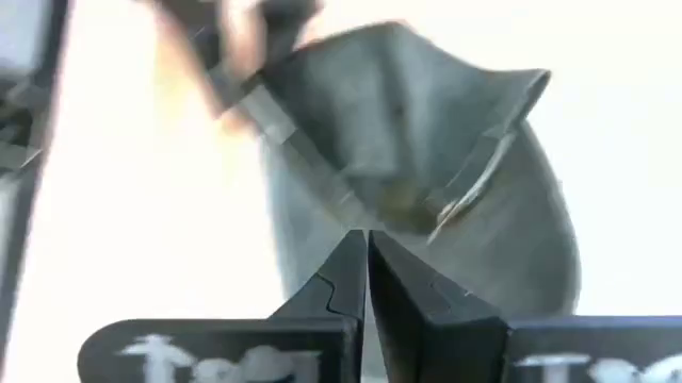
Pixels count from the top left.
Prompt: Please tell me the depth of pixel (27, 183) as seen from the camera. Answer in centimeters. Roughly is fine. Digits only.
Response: 25

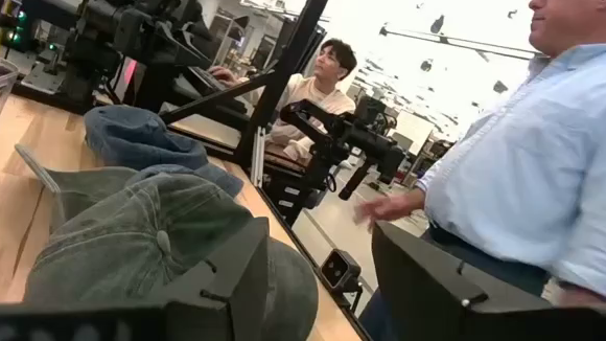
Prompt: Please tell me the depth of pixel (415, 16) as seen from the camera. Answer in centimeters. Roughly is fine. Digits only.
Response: 345

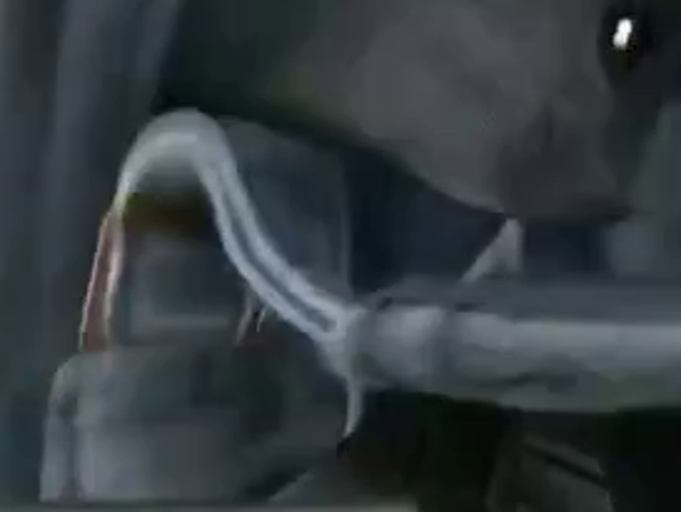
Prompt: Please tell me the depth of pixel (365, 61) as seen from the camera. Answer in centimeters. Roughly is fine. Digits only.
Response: 13

